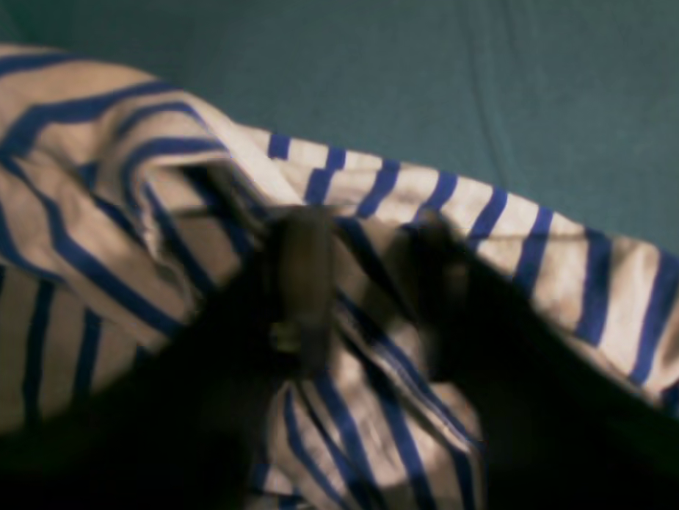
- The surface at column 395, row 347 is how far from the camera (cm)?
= 12.0
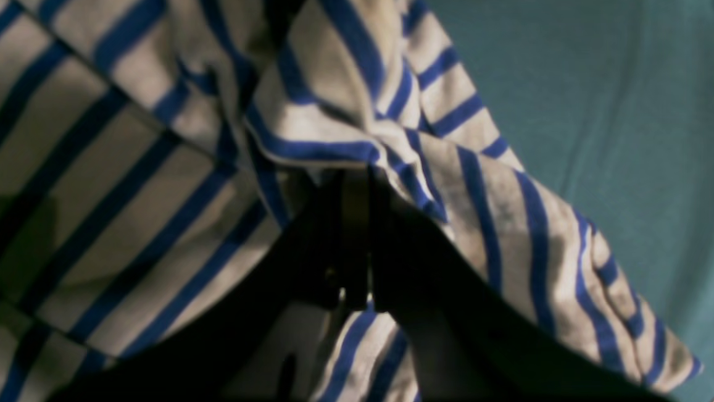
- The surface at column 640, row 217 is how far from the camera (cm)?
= 15.6
